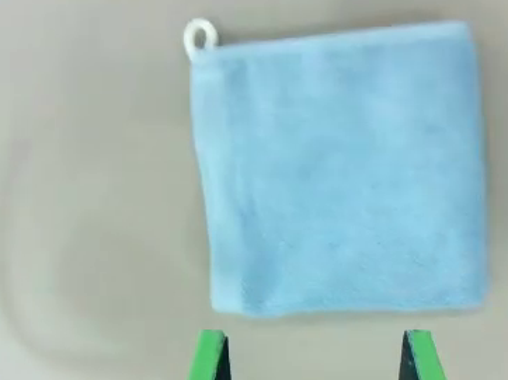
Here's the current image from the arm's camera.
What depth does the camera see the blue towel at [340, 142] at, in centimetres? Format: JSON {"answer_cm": 30.7}
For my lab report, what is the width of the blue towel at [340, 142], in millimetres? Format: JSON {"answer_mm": 181}
